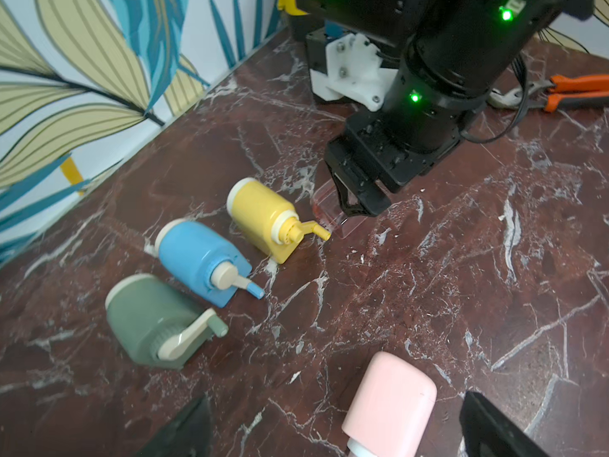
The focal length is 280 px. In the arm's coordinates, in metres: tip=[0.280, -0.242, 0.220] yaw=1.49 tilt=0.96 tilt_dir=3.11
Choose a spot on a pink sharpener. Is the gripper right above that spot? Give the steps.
Pink sharpener: at (390, 413)
Going straight down, the gripper lands at: (349, 405)
Offset right in the picture ≈ 0.029 m
Offset up in the picture ≈ -0.005 m
Picture right, in the arm's axes = (cos(yaw), sin(yaw)) = (cos(1.49), sin(1.49)) = (0.081, 0.997)
Picture up, in the arm's axes = (-sin(yaw), cos(yaw)) = (-0.997, 0.081)
Move = offset right × picture right + offset up × picture up = 0.029 × (0.081, 0.997) + (-0.005) × (-0.997, 0.081) = (0.007, 0.029) m
New position = tip + move = (0.280, -0.242) + (0.007, 0.029) = (0.287, -0.213) m
Length of the move = √(0.007² + 0.029²) = 0.030 m
Lined up (within 0.02 m)? 0.030 ≥ 0.02, so no
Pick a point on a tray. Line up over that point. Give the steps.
Tray: at (328, 207)
Going straight down, the gripper lands at: (349, 405)
Offset right in the picture ≈ -0.027 m
Offset up in the picture ≈ 0.220 m
Picture right, in the arm's axes = (cos(yaw), sin(yaw)) = (cos(1.49), sin(1.49)) = (0.081, 0.997)
Picture up, in the arm's axes = (-sin(yaw), cos(yaw)) = (-0.997, 0.081)
Move = offset right × picture right + offset up × picture up = -0.027 × (0.081, 0.997) + 0.220 × (-0.997, 0.081) = (-0.222, -0.009) m
New position = tip + move = (0.280, -0.242) + (-0.222, -0.009) = (0.058, -0.251) m
Length of the move = √((-0.222)² + (-0.009)²) = 0.222 m
Lined up to begin with (within 0.02 m)? 0.222 ≥ 0.02, so no
